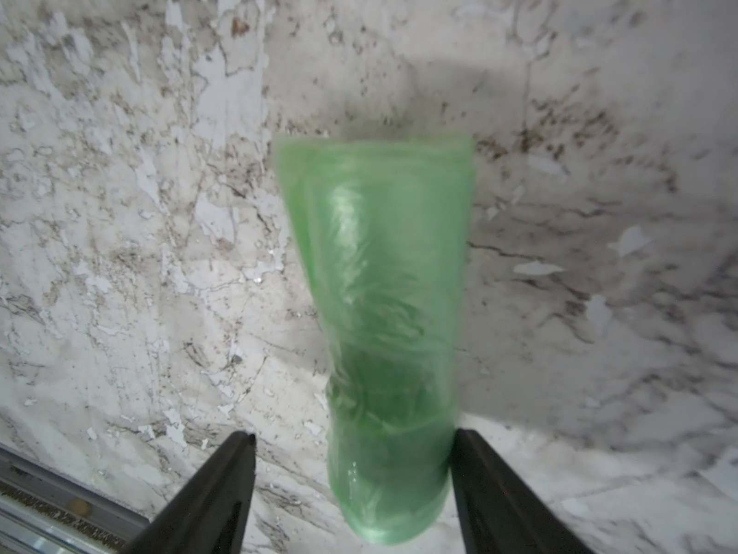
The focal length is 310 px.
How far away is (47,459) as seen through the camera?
0.175 meters

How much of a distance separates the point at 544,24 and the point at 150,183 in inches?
4.85

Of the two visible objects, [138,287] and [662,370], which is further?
[138,287]

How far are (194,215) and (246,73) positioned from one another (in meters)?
0.047

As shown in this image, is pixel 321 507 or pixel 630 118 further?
pixel 321 507

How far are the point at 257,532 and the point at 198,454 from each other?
52 mm

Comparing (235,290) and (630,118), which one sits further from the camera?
(235,290)

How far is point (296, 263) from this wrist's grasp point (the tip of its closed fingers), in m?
0.058

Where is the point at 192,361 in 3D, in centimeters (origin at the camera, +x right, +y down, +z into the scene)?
(-7.6, 3.4, 12.8)

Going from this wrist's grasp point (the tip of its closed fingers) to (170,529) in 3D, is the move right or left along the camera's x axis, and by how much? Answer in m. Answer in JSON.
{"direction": "left", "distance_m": 0.033}

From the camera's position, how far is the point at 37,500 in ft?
0.655

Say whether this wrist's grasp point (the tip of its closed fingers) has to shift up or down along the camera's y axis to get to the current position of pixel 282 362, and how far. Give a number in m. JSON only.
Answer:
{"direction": "up", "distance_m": 0.019}

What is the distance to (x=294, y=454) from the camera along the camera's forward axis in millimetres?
134

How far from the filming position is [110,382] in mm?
141

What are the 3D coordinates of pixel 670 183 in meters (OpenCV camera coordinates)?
(0.073, -0.021, 0.081)

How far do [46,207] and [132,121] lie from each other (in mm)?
58

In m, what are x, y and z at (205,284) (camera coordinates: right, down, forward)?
(-0.062, 0.003, 0.113)

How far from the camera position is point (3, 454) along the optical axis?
0.643 feet

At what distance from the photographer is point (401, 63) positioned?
0.081m

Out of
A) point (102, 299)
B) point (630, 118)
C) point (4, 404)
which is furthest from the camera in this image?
point (4, 404)

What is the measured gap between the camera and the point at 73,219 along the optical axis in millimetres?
114

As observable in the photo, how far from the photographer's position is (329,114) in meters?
0.087

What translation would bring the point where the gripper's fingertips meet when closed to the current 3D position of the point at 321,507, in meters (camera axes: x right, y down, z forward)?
(-0.015, 0.049, 0.047)

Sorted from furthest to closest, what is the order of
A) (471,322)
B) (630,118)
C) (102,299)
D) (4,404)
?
1. (4,404)
2. (102,299)
3. (471,322)
4. (630,118)

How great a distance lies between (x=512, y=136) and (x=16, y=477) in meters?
0.357

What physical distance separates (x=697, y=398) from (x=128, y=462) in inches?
9.58

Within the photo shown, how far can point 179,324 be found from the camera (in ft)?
0.400
